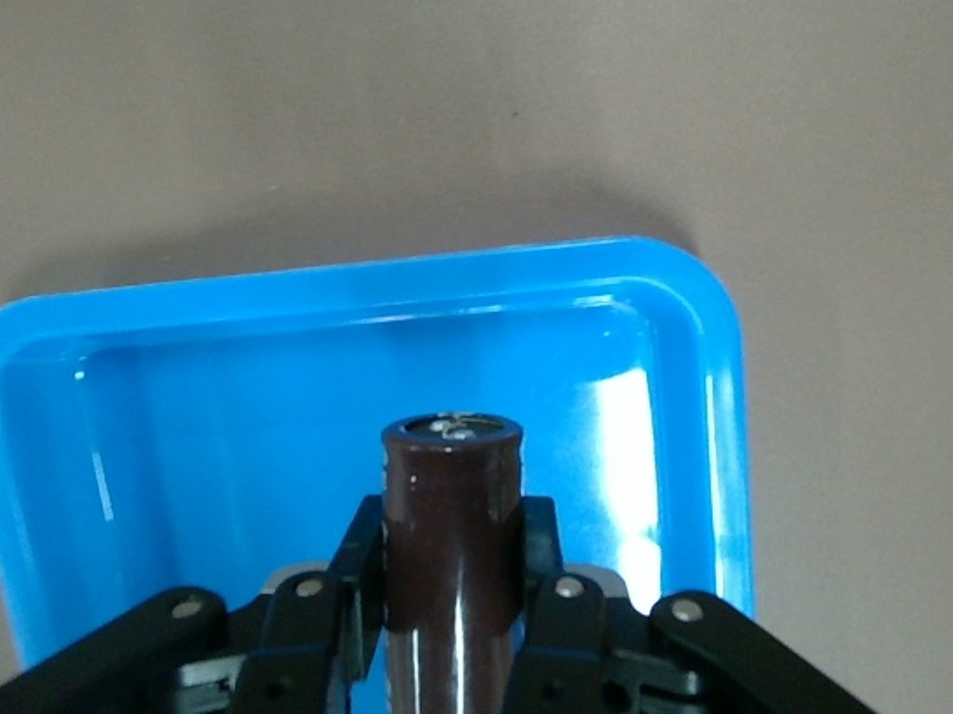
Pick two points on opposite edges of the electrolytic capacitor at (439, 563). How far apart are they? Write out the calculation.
Real size: about 2.8 cm
Endpoints: (384, 563), (523, 563)
Size in the image = 523 - 384 = 139 px
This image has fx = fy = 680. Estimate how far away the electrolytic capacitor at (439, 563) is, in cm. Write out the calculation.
Depth = focal length * real size / size in the image = 680 * 2.8 / 139 = 13.7 cm
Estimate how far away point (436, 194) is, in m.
0.237
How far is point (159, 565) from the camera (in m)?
0.266
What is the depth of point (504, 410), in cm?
24.5
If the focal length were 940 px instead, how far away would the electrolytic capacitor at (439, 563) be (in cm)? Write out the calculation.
Depth = focal length * real size / size in the image = 940 * 2.8 / 139 = 18.9 cm
